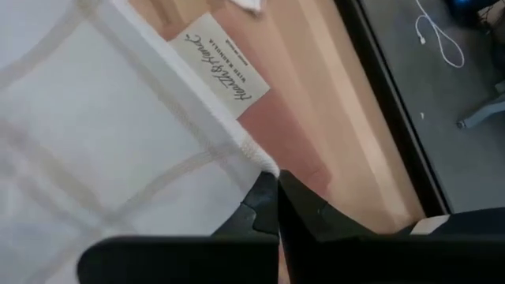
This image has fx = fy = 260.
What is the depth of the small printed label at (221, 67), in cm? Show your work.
Physical span ≈ 7.5 cm
Edge pixels: (187, 26), (252, 104)
Apparent span = √((252 − 187)² + (104 − 26)²) = 102 px
Distance from the camera = focal length × physical span / apparent span = 260 × 7.5 / 102 = 19.1 cm
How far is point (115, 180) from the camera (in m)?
0.15
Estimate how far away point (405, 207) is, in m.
0.27
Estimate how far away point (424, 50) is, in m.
1.80
